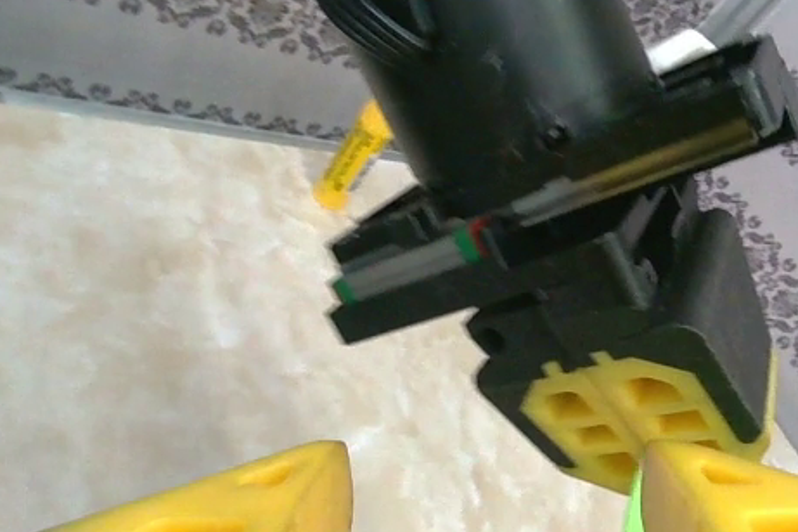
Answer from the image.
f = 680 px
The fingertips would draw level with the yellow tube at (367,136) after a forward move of 37.9 centimetres.
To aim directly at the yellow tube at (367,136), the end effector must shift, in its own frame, down.
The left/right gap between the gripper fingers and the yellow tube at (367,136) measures 8.6 centimetres to the left.
